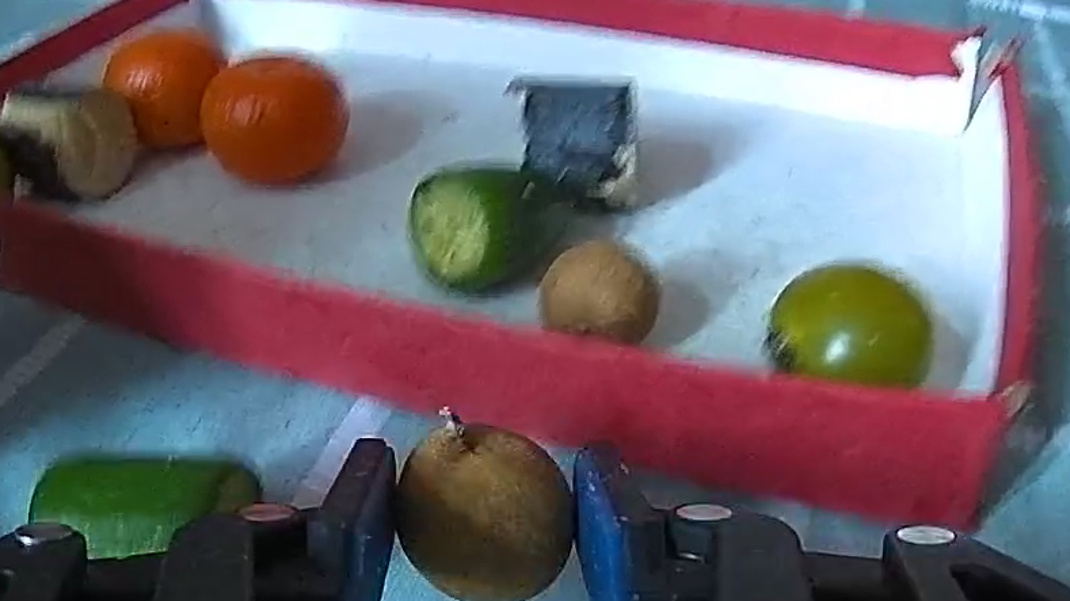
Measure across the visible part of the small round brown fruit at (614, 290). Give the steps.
True size ≈ 2.6 cm
Edges: (542, 278), (660, 298)
Size in the image = √((660 - 542)² + (298 - 278)²) = 120 px
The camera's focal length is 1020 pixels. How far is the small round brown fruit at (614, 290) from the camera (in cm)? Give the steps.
Depth = focal length × true size / size in the image = 1020 × 2.6 / 120 = 22.1 cm
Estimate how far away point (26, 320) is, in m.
0.248
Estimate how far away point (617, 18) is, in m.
0.348
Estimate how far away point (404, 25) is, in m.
0.380
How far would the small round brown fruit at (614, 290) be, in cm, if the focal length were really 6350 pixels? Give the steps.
Depth = focal length × true size / size in the image = 6350 × 2.6 / 120 = 137.6 cm
